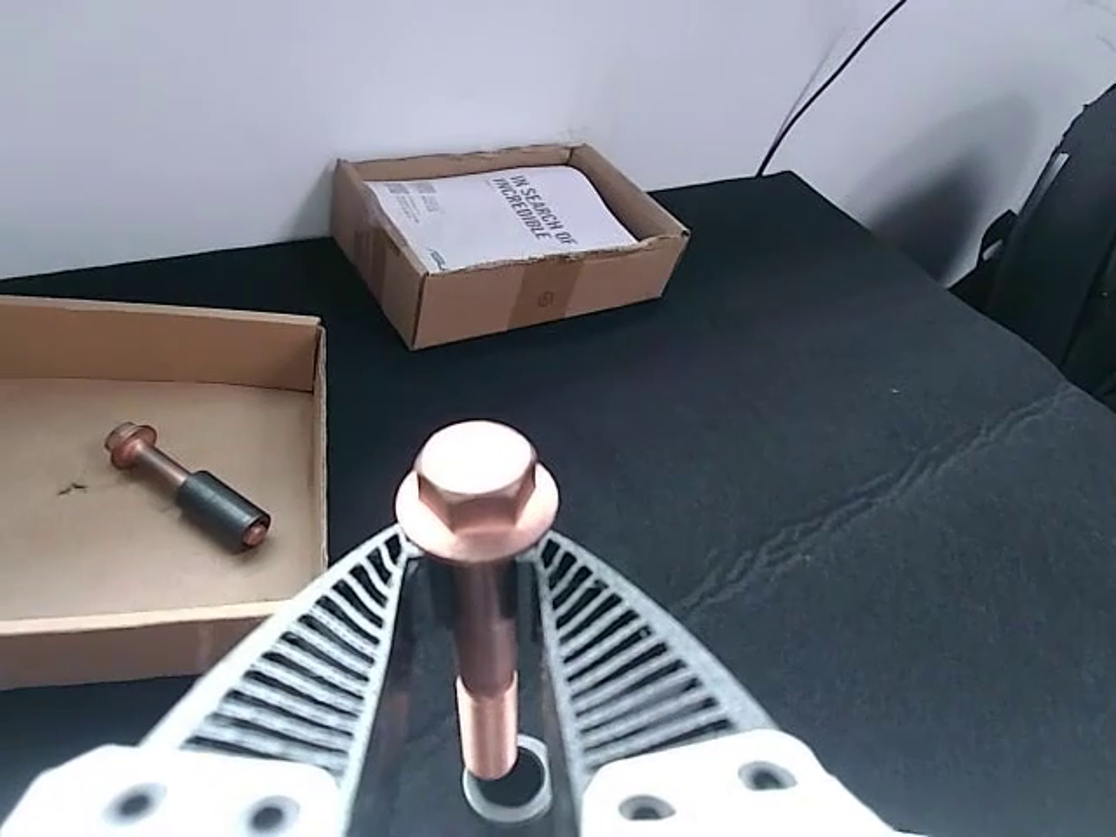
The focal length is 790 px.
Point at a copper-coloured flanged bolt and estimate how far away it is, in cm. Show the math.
Location: (206, 501)
Opposite edges: (112, 432), (263, 538)
Size in pixels = sqrt((263 - 112)**2 + (538 - 432)**2) = 184 px
Real size ~ 9.2 cm
Depth = focal length * real size / size in pixels = 790 * 9.2 / 184 = 39.5 cm
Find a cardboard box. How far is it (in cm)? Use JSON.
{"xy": [117, 592], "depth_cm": 34.3}
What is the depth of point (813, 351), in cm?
61.5
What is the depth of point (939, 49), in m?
0.878
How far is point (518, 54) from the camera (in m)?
0.595
